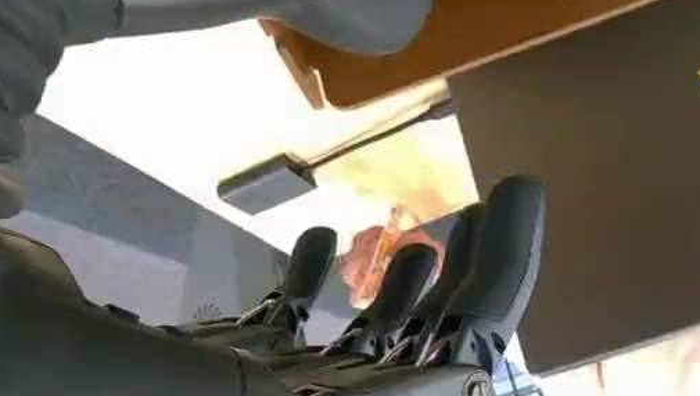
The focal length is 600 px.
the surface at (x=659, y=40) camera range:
36.5 centimeters
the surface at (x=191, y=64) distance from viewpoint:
40.9 centimeters
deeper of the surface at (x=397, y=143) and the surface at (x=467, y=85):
The surface at (x=397, y=143)
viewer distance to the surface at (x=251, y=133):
49.4 centimeters
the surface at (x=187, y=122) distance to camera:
46.3 centimeters
